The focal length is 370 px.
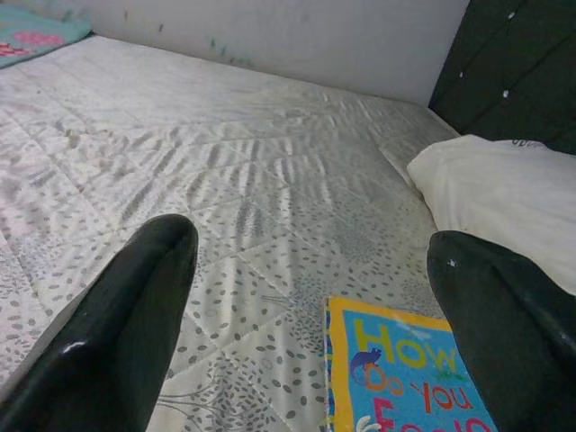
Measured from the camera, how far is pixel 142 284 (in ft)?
0.221

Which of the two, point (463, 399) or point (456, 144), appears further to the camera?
point (456, 144)

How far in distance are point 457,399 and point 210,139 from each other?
0.580 m

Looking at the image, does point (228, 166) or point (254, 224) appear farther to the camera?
point (228, 166)

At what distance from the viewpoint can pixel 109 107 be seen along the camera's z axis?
0.734 m

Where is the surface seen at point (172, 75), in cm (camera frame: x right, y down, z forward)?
(-33.5, -39.6, 102.2)

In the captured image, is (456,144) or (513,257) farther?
(456,144)

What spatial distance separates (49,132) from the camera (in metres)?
0.594

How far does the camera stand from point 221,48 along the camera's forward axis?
1.285 m

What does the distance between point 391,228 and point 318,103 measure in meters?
0.642

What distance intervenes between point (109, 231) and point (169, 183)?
14.0 cm

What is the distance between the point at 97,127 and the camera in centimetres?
64.6

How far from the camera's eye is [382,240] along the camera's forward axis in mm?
539

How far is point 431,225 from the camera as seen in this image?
62.3cm

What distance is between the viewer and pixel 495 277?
73mm

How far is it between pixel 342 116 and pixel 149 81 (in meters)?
0.521

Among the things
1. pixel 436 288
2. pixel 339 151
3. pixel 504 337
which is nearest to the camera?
pixel 504 337

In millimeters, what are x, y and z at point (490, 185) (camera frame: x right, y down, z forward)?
(283, -44, 525)

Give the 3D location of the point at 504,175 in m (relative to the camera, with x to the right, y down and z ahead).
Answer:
(0.307, -0.060, 0.530)

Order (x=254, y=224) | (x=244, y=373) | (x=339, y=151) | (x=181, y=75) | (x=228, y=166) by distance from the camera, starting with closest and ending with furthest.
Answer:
(x=244, y=373)
(x=254, y=224)
(x=228, y=166)
(x=339, y=151)
(x=181, y=75)

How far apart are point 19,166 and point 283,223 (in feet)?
1.200

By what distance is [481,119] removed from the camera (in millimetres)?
1043

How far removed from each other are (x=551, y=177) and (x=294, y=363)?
0.423 meters
